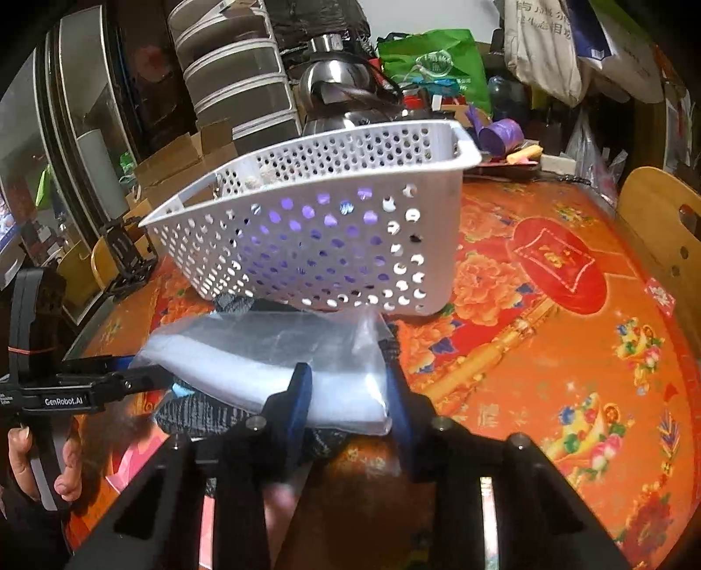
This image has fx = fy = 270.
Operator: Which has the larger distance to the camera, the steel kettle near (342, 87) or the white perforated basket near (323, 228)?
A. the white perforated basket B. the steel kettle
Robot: B.
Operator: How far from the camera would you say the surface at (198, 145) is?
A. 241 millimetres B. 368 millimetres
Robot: B.
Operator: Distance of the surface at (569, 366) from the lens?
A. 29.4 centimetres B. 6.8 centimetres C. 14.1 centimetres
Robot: C.
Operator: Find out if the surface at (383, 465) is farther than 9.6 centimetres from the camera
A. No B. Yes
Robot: B.
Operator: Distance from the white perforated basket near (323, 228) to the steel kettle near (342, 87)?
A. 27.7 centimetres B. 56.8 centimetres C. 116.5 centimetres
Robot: A.
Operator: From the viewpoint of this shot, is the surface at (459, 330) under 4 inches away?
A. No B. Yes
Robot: A.
